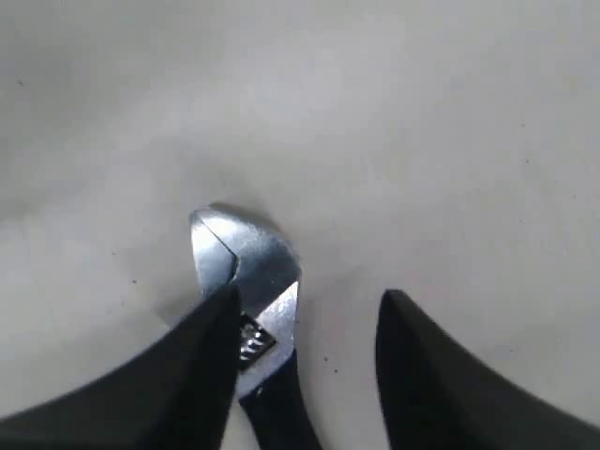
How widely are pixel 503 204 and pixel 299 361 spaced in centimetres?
8.9

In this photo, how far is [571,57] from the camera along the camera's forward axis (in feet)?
0.511

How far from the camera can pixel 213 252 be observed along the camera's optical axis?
142mm

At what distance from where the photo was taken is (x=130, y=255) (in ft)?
0.502

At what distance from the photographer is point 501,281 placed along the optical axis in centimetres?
16.2

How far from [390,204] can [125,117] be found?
0.091 metres

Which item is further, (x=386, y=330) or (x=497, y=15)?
(x=497, y=15)

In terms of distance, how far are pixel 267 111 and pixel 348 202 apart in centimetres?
4.0

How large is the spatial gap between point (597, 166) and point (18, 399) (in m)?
0.212

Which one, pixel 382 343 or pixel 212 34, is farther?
pixel 212 34

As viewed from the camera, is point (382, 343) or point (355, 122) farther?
point (355, 122)

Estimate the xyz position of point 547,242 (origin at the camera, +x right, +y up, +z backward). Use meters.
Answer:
(0.086, -0.012, -0.162)

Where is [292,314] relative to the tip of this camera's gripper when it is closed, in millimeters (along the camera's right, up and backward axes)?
(-4, 2, -17)

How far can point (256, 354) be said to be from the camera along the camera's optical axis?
0.136 meters

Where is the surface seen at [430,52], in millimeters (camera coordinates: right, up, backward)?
(43, 51, -152)

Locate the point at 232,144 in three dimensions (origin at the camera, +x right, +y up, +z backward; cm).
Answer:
(-2.2, 2.0, -15.1)

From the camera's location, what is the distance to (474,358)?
85 millimetres

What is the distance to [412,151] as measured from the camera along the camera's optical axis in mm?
155

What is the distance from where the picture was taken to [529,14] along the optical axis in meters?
0.153

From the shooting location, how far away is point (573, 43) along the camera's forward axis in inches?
6.11

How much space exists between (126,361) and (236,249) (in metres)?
0.058

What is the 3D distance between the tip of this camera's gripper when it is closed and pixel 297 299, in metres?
0.019

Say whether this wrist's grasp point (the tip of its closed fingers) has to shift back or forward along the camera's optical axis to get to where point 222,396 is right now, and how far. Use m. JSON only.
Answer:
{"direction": "back", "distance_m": 0.021}

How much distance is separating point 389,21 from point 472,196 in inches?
2.53

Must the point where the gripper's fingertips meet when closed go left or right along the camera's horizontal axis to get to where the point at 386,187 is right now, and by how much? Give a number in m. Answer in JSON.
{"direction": "right", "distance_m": 0.028}
